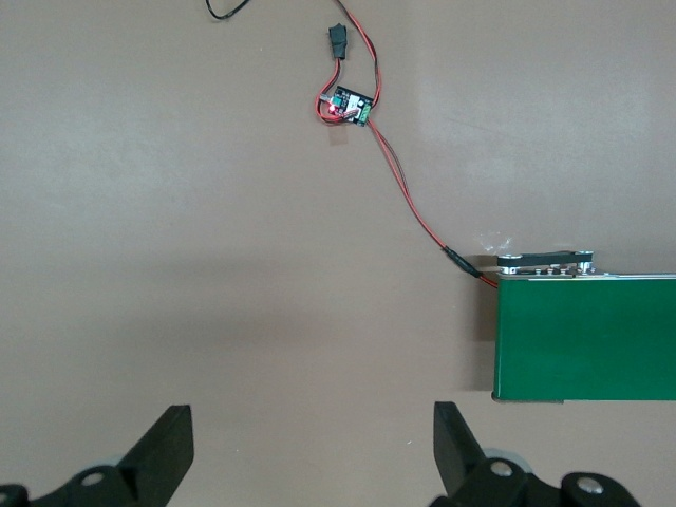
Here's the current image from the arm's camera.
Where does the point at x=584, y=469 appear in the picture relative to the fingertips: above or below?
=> below
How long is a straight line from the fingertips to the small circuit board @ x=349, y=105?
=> 426 mm
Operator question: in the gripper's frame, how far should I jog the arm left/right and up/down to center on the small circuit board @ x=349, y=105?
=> 19 mm right; 221 mm up
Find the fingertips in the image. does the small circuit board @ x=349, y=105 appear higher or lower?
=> higher
